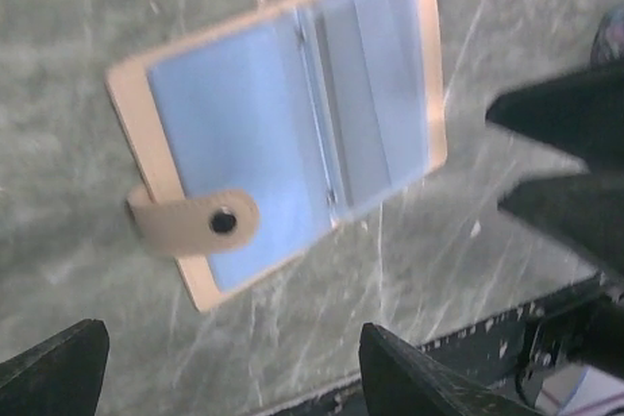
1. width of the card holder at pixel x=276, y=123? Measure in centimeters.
The real-world width of the card holder at pixel x=276, y=123 is close to 10.2 cm.
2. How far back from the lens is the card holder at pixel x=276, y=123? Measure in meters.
The z-distance from the camera to the card holder at pixel x=276, y=123 is 0.215 m.
